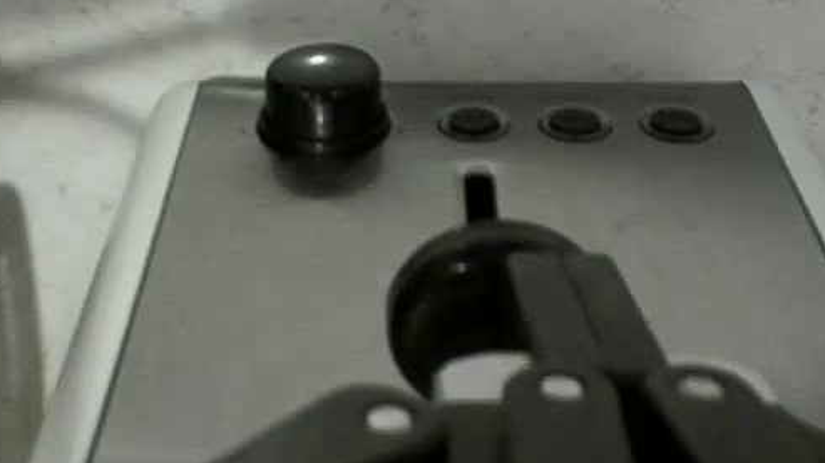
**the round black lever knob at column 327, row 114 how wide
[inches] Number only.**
1.0

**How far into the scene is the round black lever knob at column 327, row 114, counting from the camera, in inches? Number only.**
10.2

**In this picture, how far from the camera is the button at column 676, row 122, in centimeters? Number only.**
27.1

